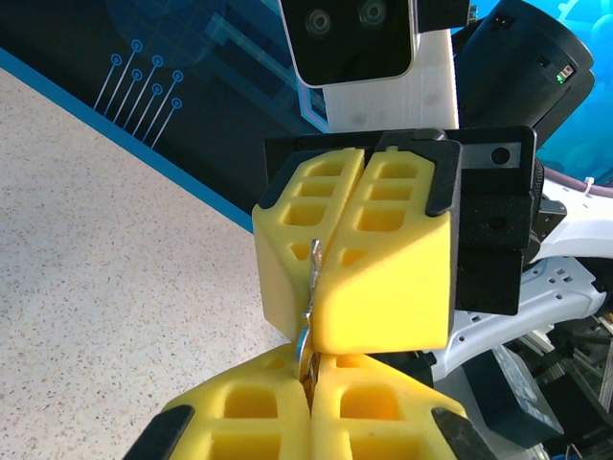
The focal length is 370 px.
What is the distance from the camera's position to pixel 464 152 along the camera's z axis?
0.135m

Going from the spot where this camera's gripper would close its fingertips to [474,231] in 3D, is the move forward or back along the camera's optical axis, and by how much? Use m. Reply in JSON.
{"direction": "forward", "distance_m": 0.041}

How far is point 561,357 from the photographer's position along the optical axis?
2.806 meters

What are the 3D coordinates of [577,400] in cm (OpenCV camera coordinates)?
(175.4, 110.5, 239.1)

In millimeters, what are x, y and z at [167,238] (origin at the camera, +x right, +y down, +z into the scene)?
(-189, 12, 505)

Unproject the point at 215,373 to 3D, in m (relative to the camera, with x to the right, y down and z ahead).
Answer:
(-0.098, 0.155, 0.399)

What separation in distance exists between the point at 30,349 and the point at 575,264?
0.521 m

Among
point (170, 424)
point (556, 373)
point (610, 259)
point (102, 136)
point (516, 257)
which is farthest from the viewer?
point (556, 373)

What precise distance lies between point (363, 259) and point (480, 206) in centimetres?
7.5

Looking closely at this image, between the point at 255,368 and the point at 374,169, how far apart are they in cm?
6.3

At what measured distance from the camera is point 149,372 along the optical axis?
35.5 cm

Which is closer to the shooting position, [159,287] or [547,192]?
[547,192]

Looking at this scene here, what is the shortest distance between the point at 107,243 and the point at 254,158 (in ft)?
0.969

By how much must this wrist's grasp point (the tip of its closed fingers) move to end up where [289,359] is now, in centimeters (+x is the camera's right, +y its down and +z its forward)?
(-0.5, -0.6, -1.2)

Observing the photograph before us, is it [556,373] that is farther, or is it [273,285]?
[556,373]

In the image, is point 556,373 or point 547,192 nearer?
point 547,192

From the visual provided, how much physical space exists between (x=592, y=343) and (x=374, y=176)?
359.8 centimetres

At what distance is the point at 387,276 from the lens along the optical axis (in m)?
0.077

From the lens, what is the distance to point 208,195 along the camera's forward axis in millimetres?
658

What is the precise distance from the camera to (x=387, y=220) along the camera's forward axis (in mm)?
91

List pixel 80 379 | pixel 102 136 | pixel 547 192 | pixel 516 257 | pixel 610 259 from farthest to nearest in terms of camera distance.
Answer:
1. pixel 102 136
2. pixel 610 259
3. pixel 80 379
4. pixel 547 192
5. pixel 516 257

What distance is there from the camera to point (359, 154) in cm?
11.5

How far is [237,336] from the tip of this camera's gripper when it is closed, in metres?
0.387

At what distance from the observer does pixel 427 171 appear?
0.101 meters

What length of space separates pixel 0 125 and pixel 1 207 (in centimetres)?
15.0

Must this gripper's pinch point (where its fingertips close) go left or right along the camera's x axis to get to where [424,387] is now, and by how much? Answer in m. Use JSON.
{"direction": "right", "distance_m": 0.021}

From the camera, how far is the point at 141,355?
36.3cm
